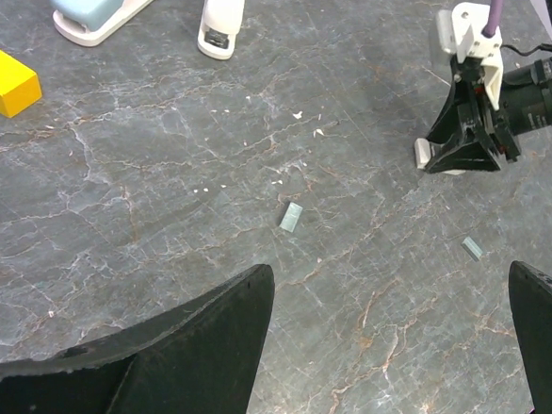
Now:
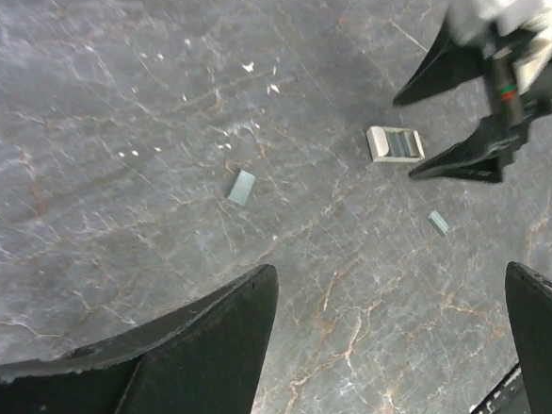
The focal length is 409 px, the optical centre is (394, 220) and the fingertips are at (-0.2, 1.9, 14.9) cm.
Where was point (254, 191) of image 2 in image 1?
[302, 220]
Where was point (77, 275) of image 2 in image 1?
[160, 289]
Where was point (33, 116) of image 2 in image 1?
[133, 163]
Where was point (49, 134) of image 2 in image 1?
[143, 176]
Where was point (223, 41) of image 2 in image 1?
[277, 95]
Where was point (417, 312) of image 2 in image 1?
[452, 332]
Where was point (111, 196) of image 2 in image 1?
[187, 225]
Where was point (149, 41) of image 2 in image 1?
[218, 99]
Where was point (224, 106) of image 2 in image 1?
[277, 148]
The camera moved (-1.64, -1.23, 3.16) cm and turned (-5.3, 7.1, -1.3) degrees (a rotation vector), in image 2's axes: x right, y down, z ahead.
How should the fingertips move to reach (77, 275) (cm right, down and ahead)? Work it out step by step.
Same point in image 1: (160, 289)
Lens distortion: small
With the camera's turn undone = (160, 289) rotated by (5.3, -7.1, 1.3) degrees = (89, 248)
Disparity in y = 248 - 275 = -27 px
Pixels from centre = 248 - 220 = 28 px
Depth = (focal length * move down - pixels from centre * move ahead) / disparity = (409 * (-1.23) - 28 * 3.16) / (-27) = (-503.07 - 88.48) / (-27) = -591.55 / (-27) = 21.9 cm
Right of the camera ~ -17.2 cm
Down from the camera ~ 3.0 cm
From the fingertips = (right, down, depth) - fingertips = (-17.2, 3.0, 21.9) - (-0.2, 1.9, 14.9) = (-17.0, 1.1, 7.0) cm
Would the fingertips close on that exact spot? no
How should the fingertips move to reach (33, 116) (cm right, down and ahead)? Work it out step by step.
Same point in image 1: (133, 163)
Lens distortion: small, but there's too little parallax to triangulate reliably
Depth ~ 22.7 cm
Right of the camera ~ -20.3 cm
Down from the camera ~ -5.9 cm
From the fingertips = (right, down, depth) - fingertips = (-20.3, -5.9, 22.7) - (-0.2, 1.9, 14.9) = (-20.1, -7.8, 7.8) cm
Would the fingertips close on that exact spot? no
